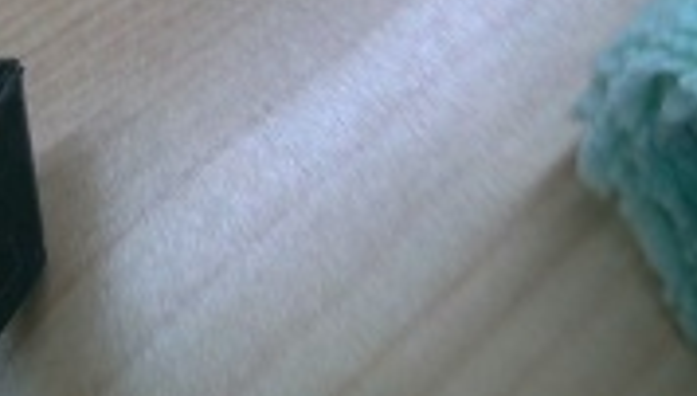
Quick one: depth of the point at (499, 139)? 10.5 cm.
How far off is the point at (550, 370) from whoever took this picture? 9.8 cm.
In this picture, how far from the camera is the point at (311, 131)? 10.5 cm.
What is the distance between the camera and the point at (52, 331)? 9.8 cm.
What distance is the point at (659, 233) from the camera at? 9.0 cm.
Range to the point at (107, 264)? 10.0 cm.
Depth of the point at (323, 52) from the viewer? 10.8 cm.
